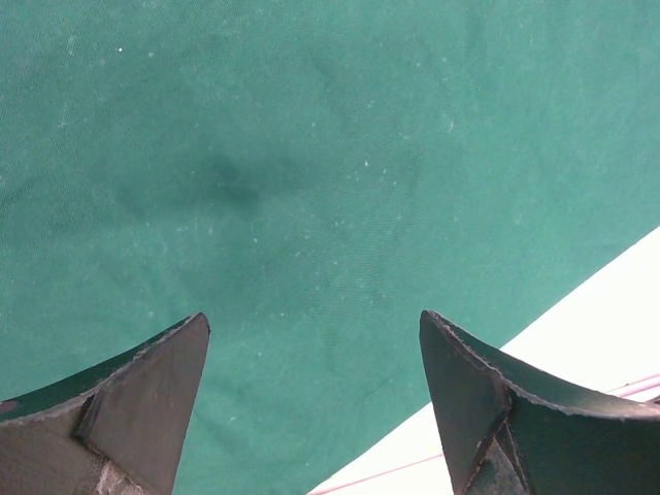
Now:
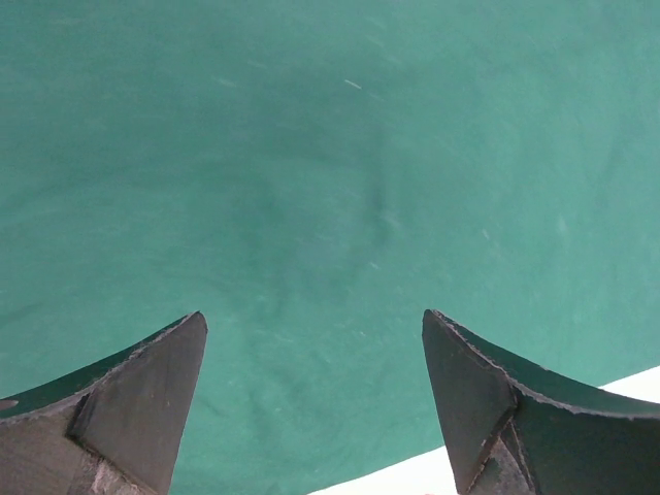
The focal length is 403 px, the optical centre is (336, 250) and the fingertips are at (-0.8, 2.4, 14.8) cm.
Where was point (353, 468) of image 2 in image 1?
[347, 449]
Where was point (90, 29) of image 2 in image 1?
out of view
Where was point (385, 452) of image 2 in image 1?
[374, 424]
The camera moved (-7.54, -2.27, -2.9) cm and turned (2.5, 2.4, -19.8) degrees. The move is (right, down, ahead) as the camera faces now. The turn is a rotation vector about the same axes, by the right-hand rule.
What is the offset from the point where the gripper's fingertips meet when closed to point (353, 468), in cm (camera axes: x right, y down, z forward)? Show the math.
In image 1: (347, 449)
Lens distortion: small
Corrected for the turn = (347, 449) rotated by (-2.5, -2.4, 19.8) degrees = (258, 460)
Parallax in x = 258 − 353 = -95 px
Pixels from centre = 258 − 336 = -78 px
Depth = (focal length × move right − pixels from centre × move ahead) / parallax = (403 × (-7.54) − (-78) × (-2.9)) / (-95) = (-3038.62 − 226.2) / (-95) = -3264.82 / (-95) = 34.4 cm
Right of the camera ≈ 1.4 cm
Down from the camera ≈ 18.8 cm
From the fingertips = (right, down, depth) − fingertips = (1.4, 18.8, 34.4) − (-0.8, 2.4, 14.8) = (2.2, 16.4, 19.6) cm
Would closing now pinch that exact spot? no
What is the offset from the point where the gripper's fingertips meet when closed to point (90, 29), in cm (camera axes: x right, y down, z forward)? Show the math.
In image 1: out of view, so can't triangulate
Estimated depth ≈ 16.6 cm
Right of the camera ≈ -10.3 cm
Down from the camera ≈ -9.3 cm
From the fingertips = (right, down, depth) − fingertips = (-10.3, -9.3, 16.6) − (-0.8, 2.4, 14.8) = (-9.5, -11.7, 1.8) cm
Would closing now pinch that exact spot? no
